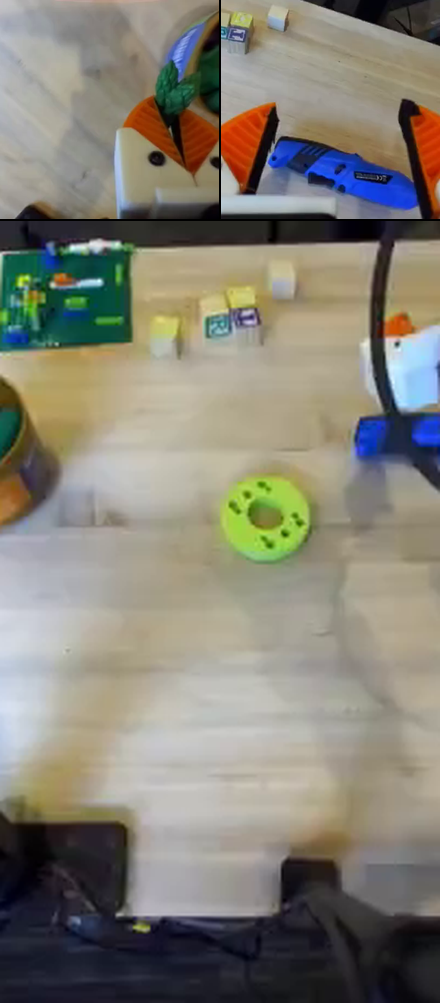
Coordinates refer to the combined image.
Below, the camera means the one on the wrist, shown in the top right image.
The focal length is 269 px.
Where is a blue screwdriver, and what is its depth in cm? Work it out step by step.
Position in the image: (343, 173)
Edge pixels: (340, 192), (352, 153)
Apparent span = √((352 − 340)² + (192 − 153)²) = 41 px
Actual span ≈ 5.0 cm
Distance from the camera = focal length × actual span ÷ apparent span = 269 × 5.0 ÷ 41 = 32.8 cm
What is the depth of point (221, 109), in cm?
37.7
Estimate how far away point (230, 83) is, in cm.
40.1
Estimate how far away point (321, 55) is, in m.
0.47
